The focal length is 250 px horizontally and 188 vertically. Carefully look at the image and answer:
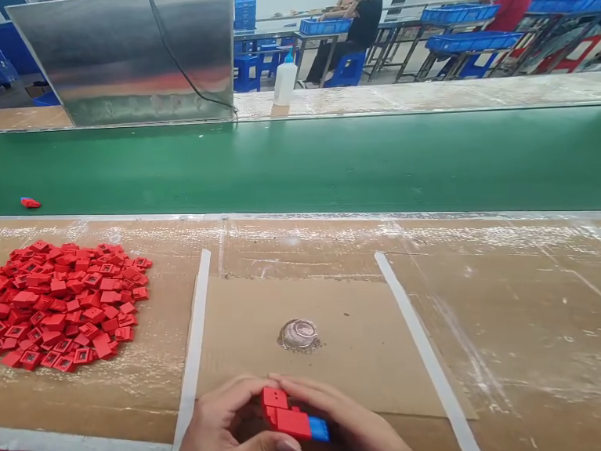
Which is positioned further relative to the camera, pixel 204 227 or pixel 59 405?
pixel 204 227

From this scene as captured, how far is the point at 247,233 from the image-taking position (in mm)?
448

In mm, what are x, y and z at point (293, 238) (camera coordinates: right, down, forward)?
(-14, 31, 459)

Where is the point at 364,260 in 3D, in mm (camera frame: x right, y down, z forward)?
(91, 74, 455)

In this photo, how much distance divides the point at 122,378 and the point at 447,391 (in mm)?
351

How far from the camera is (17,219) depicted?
37.0 centimetres

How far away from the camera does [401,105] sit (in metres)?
1.091

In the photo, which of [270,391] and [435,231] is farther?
[435,231]

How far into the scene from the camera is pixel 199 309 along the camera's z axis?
0.315 metres

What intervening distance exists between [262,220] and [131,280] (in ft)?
0.889

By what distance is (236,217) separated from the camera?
18.85 inches

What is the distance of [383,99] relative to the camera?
1.129 metres

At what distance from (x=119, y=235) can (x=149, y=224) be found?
0.207ft

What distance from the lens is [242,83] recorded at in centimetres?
322.1

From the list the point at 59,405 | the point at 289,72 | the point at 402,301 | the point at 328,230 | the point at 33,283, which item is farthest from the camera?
the point at 289,72

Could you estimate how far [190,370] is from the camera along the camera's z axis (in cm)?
25.9

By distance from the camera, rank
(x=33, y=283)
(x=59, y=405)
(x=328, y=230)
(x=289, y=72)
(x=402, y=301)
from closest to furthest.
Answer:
(x=59, y=405)
(x=33, y=283)
(x=402, y=301)
(x=328, y=230)
(x=289, y=72)

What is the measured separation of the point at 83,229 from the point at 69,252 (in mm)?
125

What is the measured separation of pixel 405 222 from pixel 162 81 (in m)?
0.989

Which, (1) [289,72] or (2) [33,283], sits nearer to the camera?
(2) [33,283]

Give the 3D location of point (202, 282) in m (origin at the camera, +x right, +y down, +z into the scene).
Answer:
(-0.140, 0.115, 0.349)

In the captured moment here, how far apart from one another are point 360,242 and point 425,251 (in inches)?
3.74

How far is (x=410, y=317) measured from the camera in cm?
38.9
